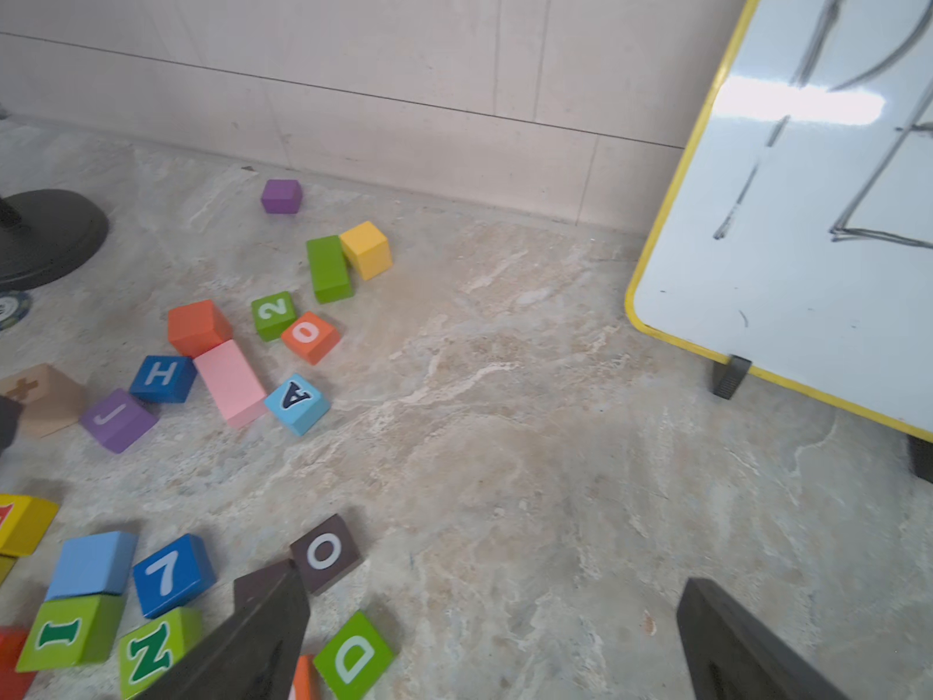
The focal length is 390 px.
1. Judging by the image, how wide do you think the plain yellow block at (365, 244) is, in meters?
About 0.038 m across.
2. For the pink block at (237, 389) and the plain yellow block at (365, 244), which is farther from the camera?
I think the plain yellow block.
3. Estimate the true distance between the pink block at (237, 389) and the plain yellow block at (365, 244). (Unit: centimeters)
It's about 14.6 cm.
